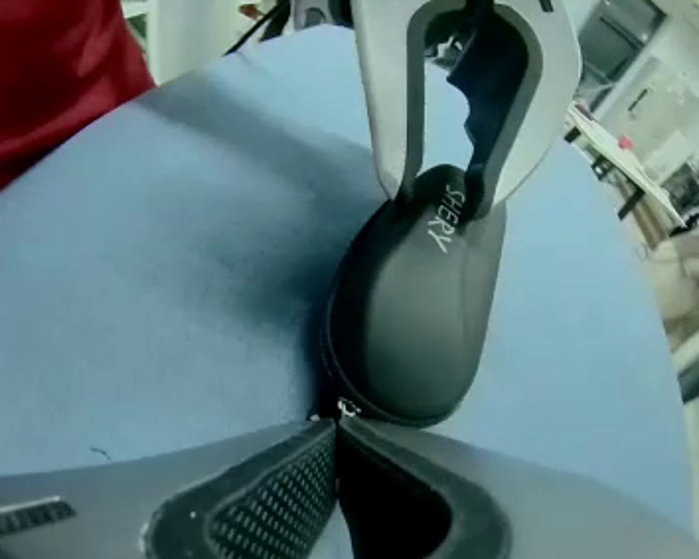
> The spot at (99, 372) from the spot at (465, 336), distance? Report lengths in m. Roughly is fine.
roughly 0.15 metres
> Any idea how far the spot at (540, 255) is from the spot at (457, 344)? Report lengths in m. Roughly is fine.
roughly 0.20 metres
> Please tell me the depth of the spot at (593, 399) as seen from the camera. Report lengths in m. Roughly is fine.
roughly 0.18 metres
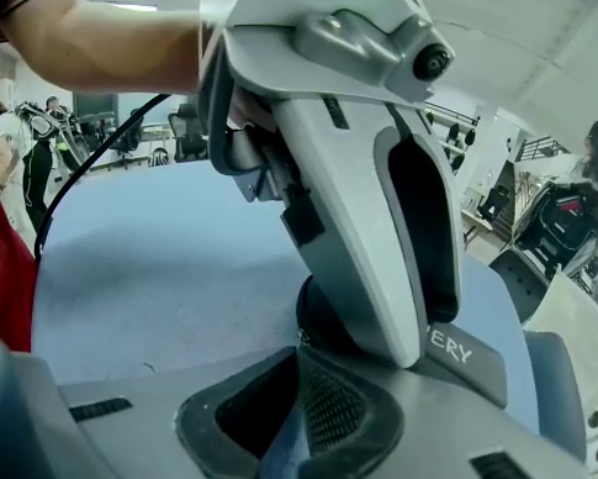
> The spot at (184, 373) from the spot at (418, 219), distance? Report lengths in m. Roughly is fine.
roughly 0.17 metres
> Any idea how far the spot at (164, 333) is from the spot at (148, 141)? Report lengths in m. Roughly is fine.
roughly 4.47 metres
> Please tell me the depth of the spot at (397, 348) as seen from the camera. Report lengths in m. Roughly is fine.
roughly 0.06 metres
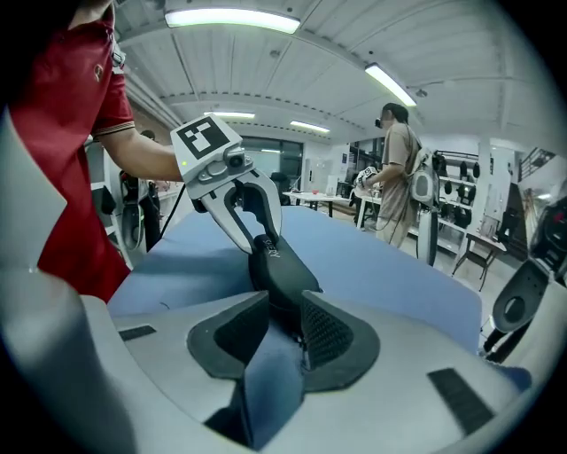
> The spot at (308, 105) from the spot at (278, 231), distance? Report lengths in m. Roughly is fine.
roughly 4.06 metres
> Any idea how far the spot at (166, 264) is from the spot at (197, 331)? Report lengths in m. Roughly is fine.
roughly 0.24 metres
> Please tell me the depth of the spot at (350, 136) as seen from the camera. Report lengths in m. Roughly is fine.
roughly 4.07 metres
